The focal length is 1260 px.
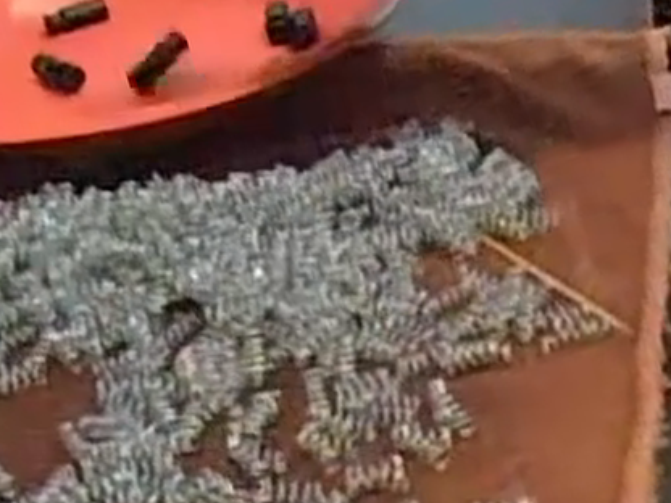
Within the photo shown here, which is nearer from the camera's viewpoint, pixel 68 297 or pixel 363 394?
pixel 363 394

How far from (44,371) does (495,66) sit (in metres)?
0.18

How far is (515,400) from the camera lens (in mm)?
278

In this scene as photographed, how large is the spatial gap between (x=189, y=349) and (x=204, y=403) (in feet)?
0.06

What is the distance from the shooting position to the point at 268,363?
0.965ft

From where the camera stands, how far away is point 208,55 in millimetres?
502

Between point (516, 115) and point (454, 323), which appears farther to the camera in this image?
point (516, 115)

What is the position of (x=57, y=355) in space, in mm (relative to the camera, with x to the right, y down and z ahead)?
(-69, 26, 311)

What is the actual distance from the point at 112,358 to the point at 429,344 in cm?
7.7

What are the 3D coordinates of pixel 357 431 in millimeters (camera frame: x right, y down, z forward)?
(5, 39, 272)

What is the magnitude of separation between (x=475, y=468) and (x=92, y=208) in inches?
5.23

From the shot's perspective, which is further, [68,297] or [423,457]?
[68,297]

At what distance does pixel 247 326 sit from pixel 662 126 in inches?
5.55

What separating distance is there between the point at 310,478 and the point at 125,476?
40mm

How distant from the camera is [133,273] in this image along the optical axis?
1.062 feet

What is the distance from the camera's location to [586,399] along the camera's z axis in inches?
10.83

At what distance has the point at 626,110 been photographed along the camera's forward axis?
0.37m

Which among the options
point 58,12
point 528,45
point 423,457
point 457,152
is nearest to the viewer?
point 423,457

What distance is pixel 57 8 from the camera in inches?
19.48

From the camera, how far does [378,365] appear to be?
11.31 inches

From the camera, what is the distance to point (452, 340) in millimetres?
292

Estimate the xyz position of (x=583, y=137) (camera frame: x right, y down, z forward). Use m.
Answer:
(0.071, -0.033, 0.365)

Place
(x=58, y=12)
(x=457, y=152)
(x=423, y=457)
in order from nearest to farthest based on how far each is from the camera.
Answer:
(x=423, y=457) < (x=457, y=152) < (x=58, y=12)
